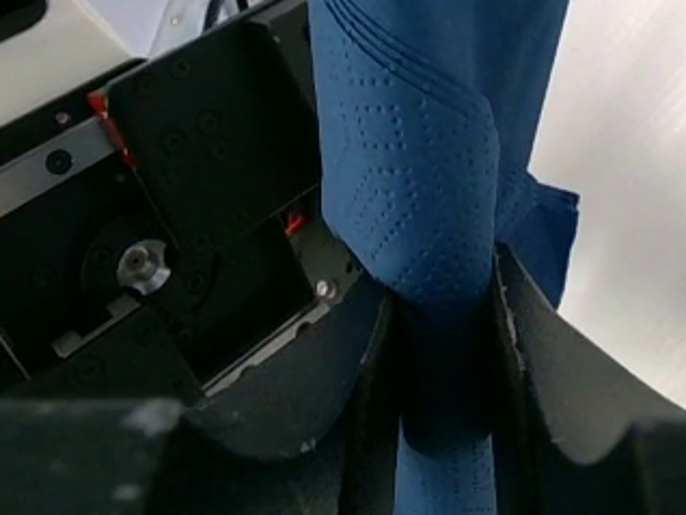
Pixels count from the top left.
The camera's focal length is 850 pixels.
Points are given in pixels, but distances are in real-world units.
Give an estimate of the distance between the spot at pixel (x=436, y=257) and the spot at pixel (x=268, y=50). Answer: 11.6 cm.
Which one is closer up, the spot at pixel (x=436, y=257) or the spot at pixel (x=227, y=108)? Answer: The spot at pixel (x=436, y=257).
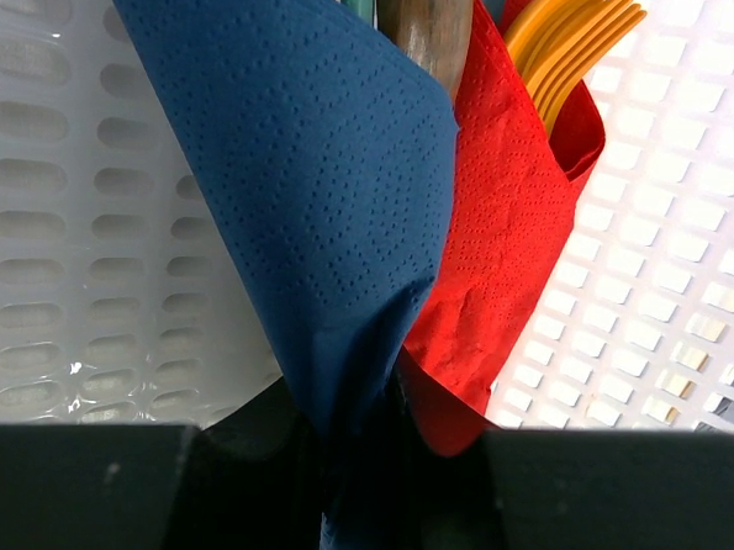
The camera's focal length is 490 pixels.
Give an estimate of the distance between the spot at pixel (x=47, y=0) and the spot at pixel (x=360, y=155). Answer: 5.6 cm.
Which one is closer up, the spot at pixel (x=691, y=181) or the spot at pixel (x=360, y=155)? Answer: The spot at pixel (x=360, y=155).
